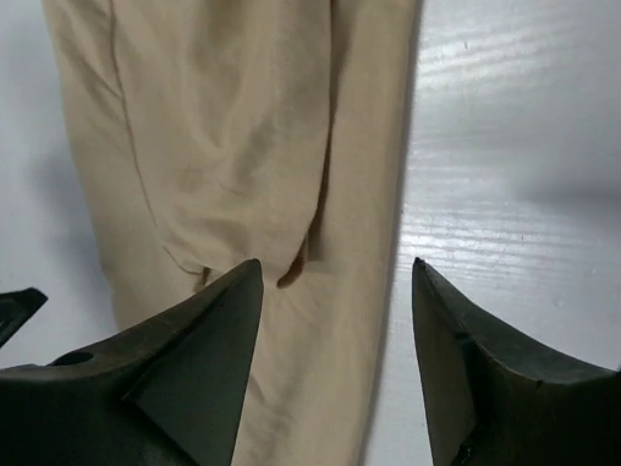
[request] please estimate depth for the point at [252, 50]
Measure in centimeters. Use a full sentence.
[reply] Along the camera's viewing axis, the point at [252, 50] is 21.7 cm out.
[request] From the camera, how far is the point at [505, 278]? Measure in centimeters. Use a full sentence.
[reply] The point at [505, 278] has a depth from the camera of 18.2 cm.
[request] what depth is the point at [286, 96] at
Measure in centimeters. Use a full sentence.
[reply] The range from the camera to the point at [286, 96] is 21.4 cm.
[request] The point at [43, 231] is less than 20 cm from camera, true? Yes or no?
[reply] No
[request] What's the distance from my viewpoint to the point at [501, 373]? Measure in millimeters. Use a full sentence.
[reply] From the viewpoint of this photo, the point at [501, 373] is 65 mm away.
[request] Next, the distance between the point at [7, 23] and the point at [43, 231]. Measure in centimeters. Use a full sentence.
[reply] The vector from the point at [7, 23] to the point at [43, 231] has a length of 16.6 cm.
